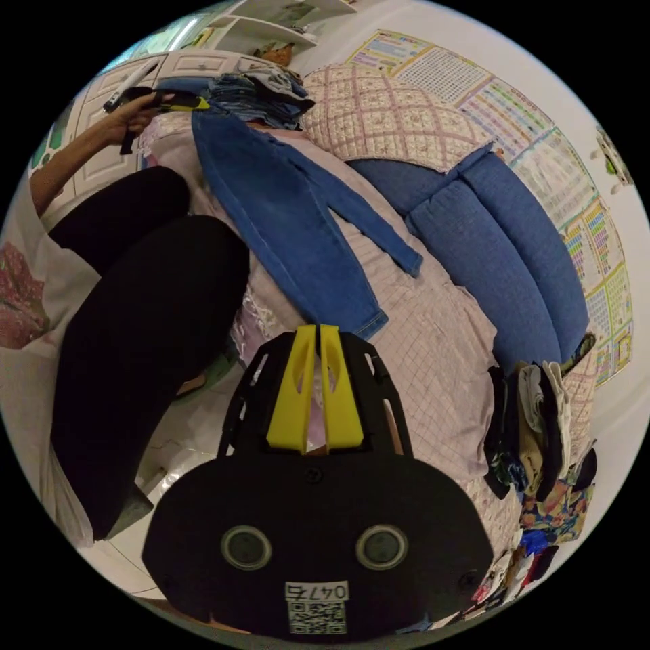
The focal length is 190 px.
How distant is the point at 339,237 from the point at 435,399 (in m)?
0.444

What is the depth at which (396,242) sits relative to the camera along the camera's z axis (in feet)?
2.011

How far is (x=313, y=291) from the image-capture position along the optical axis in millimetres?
340

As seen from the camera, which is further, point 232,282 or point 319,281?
point 319,281

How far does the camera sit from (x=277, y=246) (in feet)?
1.100

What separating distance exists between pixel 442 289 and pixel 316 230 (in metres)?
0.613

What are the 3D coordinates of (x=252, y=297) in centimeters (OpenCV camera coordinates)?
(-14.3, -6.4, 34.0)

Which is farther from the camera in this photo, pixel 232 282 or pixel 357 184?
pixel 357 184

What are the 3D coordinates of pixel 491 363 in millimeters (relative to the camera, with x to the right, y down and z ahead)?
(846, 163, 760)

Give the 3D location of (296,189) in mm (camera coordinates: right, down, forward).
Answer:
(-80, -361, 403)

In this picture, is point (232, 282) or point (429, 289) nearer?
point (232, 282)

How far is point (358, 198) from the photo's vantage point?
1.946ft

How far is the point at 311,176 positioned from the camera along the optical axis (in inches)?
18.12

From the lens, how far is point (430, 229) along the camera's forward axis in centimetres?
77.4

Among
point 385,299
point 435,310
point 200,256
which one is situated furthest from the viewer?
point 435,310

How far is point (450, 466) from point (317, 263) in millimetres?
563

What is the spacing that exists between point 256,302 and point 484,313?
102.8 cm

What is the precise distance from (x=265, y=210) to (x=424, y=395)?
537 millimetres

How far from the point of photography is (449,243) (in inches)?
29.34

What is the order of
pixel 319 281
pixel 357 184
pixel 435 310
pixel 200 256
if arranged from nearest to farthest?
pixel 200 256, pixel 319 281, pixel 435 310, pixel 357 184

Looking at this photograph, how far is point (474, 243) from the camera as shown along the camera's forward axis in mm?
688

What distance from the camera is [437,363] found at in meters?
0.458

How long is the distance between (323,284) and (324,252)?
8.3 cm
